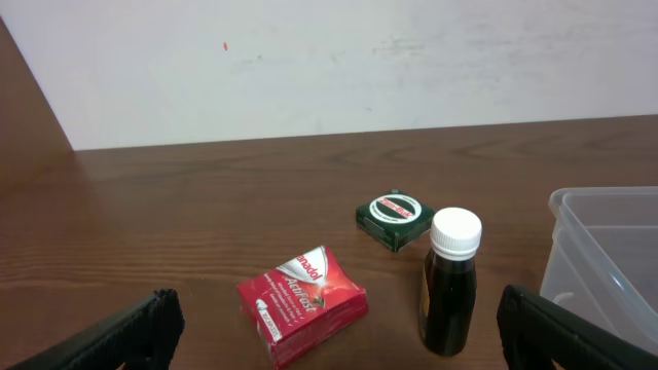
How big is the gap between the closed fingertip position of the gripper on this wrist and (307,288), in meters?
0.184

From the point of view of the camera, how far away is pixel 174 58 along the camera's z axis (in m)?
0.578

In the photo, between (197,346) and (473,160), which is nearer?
(197,346)

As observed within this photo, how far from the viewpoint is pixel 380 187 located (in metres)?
0.457

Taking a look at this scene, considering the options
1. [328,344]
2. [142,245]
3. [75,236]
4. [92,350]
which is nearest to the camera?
[92,350]

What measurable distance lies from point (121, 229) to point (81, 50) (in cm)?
37.1

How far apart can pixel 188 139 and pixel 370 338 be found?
1.778 feet

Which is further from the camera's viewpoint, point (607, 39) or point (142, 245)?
point (607, 39)

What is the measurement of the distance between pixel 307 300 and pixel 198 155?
433 mm

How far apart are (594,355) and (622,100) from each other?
0.706m

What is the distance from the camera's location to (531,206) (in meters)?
0.393

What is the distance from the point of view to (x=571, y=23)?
51.1cm

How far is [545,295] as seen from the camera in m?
0.286

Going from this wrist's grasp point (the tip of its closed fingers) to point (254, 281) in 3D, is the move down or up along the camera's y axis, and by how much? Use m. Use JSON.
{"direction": "down", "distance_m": 0.047}

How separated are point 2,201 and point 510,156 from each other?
2.596 ft

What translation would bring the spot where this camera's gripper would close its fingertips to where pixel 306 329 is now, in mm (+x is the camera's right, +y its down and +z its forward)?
(-18, 74, 154)

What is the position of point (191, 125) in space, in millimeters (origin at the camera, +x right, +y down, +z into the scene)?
(-269, -115, 641)

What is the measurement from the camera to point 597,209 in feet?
0.850

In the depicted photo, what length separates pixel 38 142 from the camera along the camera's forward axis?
61.7 cm

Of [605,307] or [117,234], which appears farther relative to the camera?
[117,234]

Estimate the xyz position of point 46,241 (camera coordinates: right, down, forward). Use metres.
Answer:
(-0.365, 0.071, 0.423)

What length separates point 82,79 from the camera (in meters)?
0.606

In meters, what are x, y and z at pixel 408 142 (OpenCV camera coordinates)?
(0.131, -0.074, 0.570)

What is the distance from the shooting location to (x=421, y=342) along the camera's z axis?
261 millimetres

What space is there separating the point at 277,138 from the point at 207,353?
0.430 m

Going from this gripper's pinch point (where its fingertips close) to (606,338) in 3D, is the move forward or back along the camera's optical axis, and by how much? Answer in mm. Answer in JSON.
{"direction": "back", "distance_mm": 32}

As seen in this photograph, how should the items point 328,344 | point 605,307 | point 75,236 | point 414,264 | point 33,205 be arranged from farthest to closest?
point 33,205
point 75,236
point 414,264
point 328,344
point 605,307
